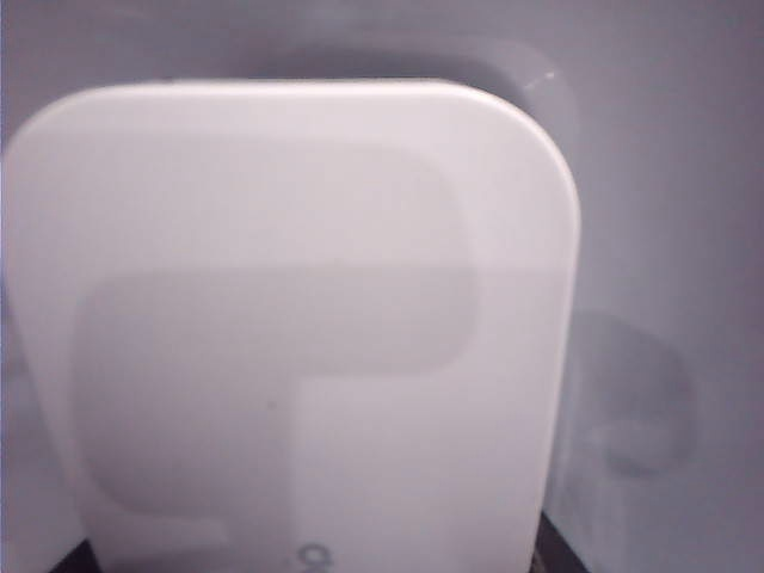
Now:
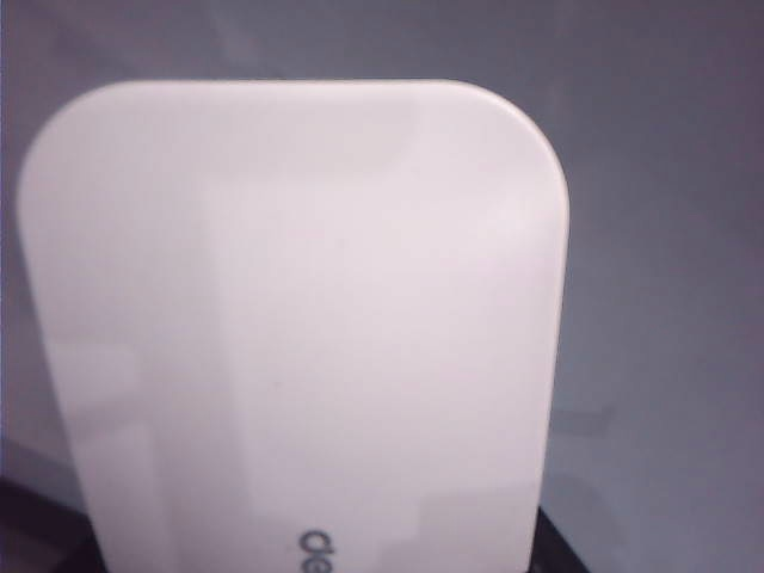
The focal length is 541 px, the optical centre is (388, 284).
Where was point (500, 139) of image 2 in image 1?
moved
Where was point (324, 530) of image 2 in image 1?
moved
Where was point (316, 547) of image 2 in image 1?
moved
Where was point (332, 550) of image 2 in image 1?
moved
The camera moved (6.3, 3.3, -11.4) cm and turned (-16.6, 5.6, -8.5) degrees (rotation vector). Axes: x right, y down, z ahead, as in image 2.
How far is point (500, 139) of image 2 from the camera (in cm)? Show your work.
Same point in image 1: it moved, so can't triangulate
Depth by eye: about 6.4 cm
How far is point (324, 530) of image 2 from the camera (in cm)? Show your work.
Same point in image 1: it moved, so can't triangulate
Depth by eye: about 7.8 cm
